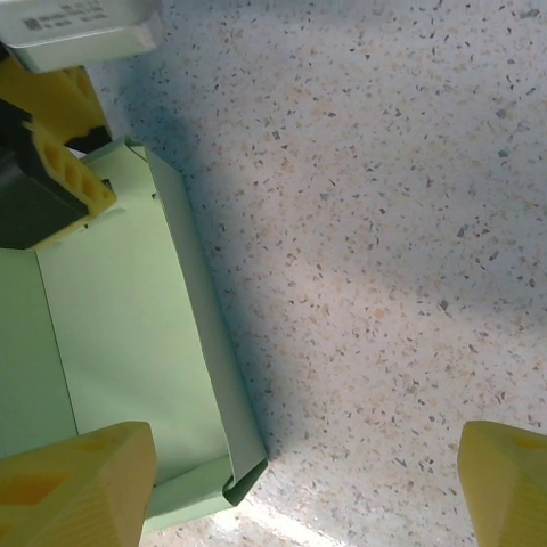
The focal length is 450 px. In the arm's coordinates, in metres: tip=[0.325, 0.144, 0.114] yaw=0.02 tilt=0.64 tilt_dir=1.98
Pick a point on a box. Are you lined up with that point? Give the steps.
Box: at (116, 331)
Where the gripper would land if lowered straight down: (371, 387)
Offset right in the picture: about -0.128 m
Offset up in the picture: about 0.027 m
Picture right, in the arm's axes = (cos(yaw), sin(yaw)) = (cos(0.02), sin(0.02)) = (1.000, 0.020)
Picture up, in the arm's axes = (-sin(yaw), cos(yaw)) = (-0.020, 1.000)
Move = offset right * picture right + offset up * picture up = -0.128 * (1.000, 0.020) + 0.027 * (-0.020, 1.000) = (-0.129, 0.024) m
New position = tip + move = (0.325, 0.144) + (-0.129, 0.024) = (0.196, 0.168) m
Length of the move = sqrt((-0.129)^2 + 0.024^2) = 0.131 m
Lined up (within 0.02 m)? 0.131 >= 0.02, so no
